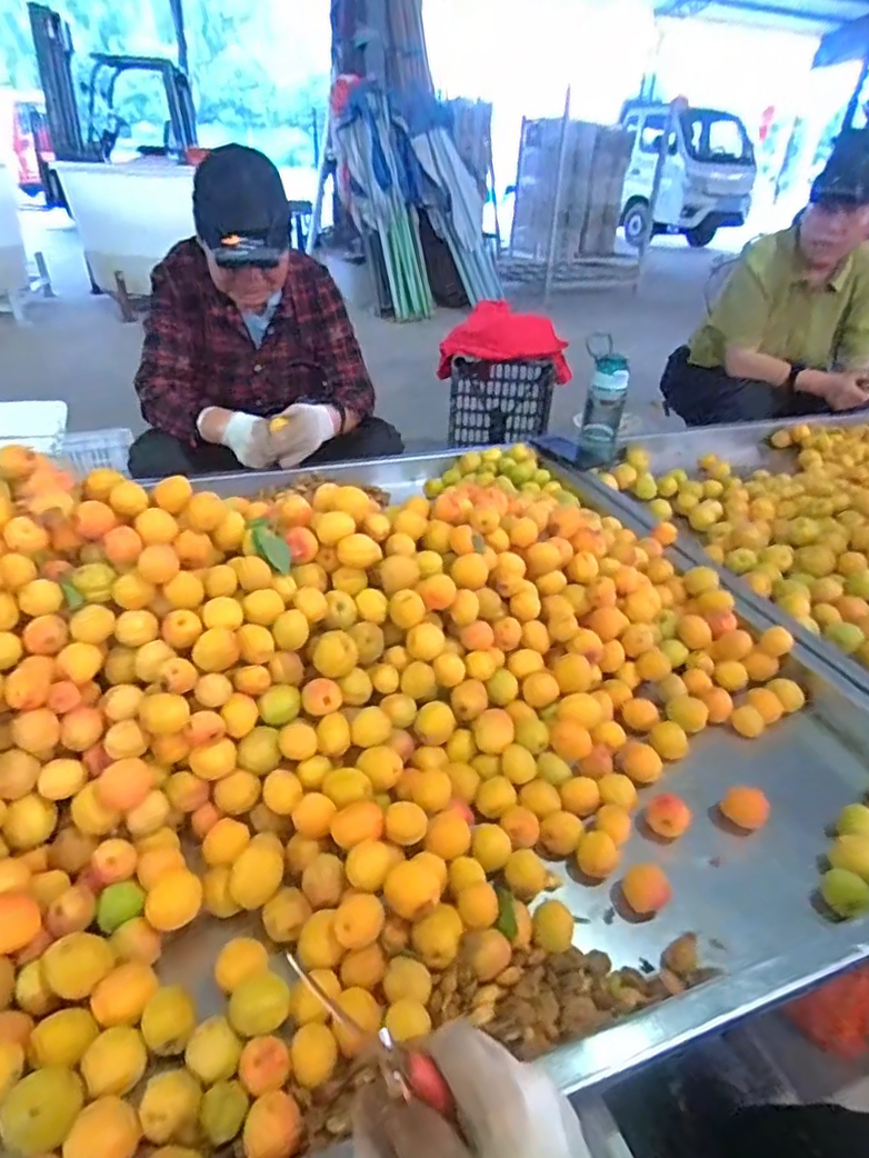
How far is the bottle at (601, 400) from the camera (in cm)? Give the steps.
Opposite edges: (609, 335), (599, 466)
Real span ≈ 26.4 cm
Span in pixels = √((609 - 599)² + (466 - 335)²) = 131 px
Focal length ≈ 650 px
Depth = focal length × real span / span in pixels = 650 × 26.4 / 131 = 131.0 cm
